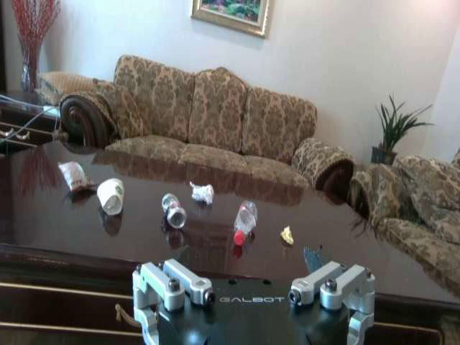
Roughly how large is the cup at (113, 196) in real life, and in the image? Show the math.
Physical span ≈ 8.1 cm
Edges: (98, 196), (123, 196)
Span in the image = 123 − 98 = 25 px
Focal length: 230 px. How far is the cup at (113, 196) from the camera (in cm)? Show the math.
Distance = focal length × physical span ÷ span in the image = 230 × 8.1 ÷ 25 = 74.5 cm
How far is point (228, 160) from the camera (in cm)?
192.4
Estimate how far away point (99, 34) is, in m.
2.427
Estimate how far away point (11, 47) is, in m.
2.365
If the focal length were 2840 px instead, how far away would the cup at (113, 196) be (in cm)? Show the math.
Distance = focal length × physical span ÷ span in the image = 2840 × 8.1 ÷ 25 = 920.2 cm
